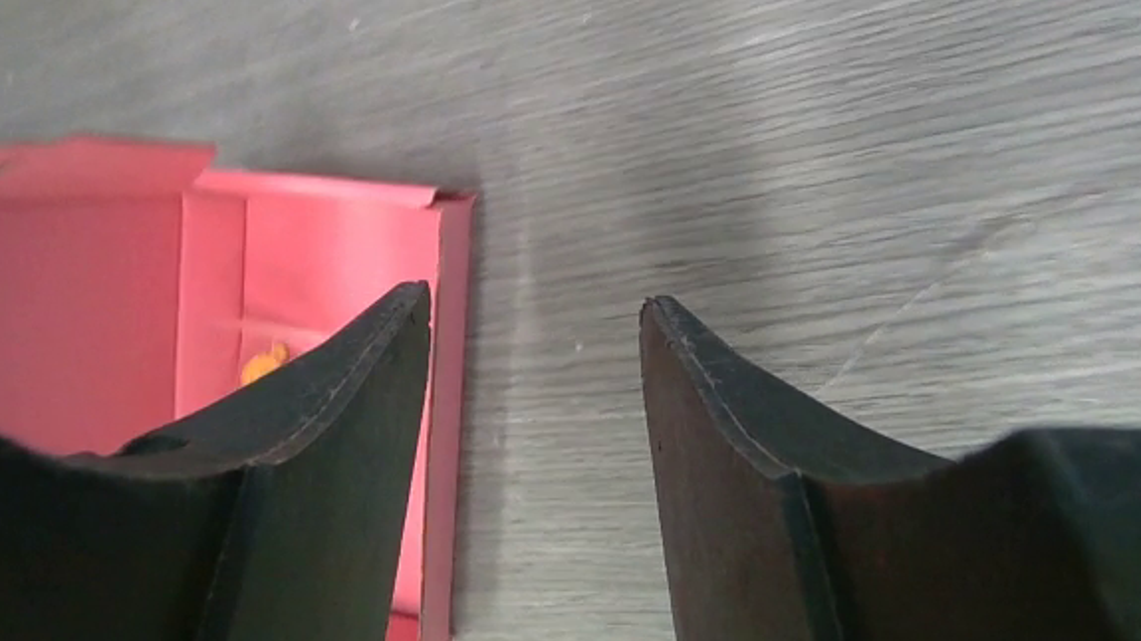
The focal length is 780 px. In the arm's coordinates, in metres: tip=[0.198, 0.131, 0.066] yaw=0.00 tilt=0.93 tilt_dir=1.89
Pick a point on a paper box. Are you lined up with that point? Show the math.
Paper box: at (149, 264)
Where the gripper would land if lowered straight down: (615, 286)
Offset right in the picture: about -0.117 m
Offset up in the picture: about 0.004 m
Picture right, in the arm's axes = (cos(yaw), sin(yaw)) = (cos(0.00), sin(0.00)) = (1.000, 0.000)
Picture up, in the arm's axes = (-sin(yaw), cos(yaw)) = (0.000, 1.000)
Move = offset right * picture right + offset up * picture up = -0.117 * (1.000, 0.000) + 0.004 * (0.000, 1.000) = (-0.117, 0.004) m
Goal = tip + move = (0.198, 0.131) + (-0.117, 0.004) = (0.081, 0.135) m
Distance to move = sqrt((-0.117)^2 + 0.004^2) = 0.117 m
Lined up (within 0.02 m)? 0.117 >= 0.02, so no
